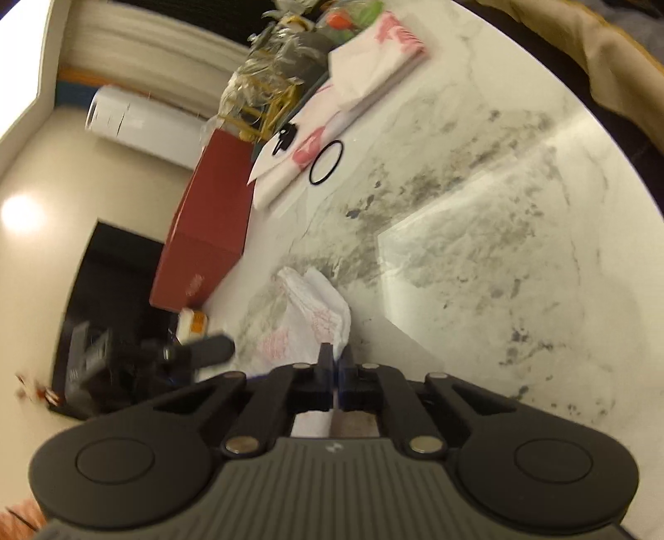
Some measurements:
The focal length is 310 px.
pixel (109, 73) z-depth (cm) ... 145.7
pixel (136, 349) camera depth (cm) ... 15.0
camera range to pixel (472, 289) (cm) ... 13.3
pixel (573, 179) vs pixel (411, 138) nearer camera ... pixel (573, 179)
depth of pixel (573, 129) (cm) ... 10.0
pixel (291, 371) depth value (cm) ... 9.4
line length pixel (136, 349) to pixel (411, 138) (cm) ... 22.4
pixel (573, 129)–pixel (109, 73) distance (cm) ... 275.7
